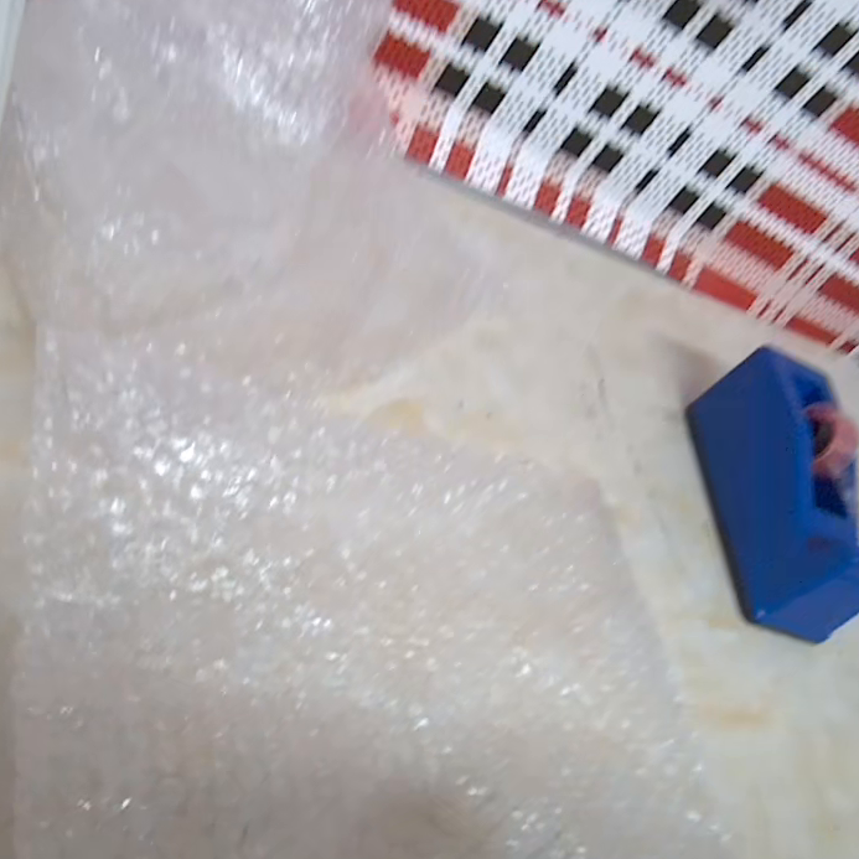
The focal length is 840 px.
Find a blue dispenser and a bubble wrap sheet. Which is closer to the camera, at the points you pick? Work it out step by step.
Blue dispenser: at (808, 573), depth ≈ 44.0 cm
Bubble wrap sheet: at (362, 795), depth ≈ 29.5 cm
Compare the depths: 29.5 < 44.0
Closer: bubble wrap sheet
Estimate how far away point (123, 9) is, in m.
0.379
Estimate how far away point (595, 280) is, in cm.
58.3
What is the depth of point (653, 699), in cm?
39.2
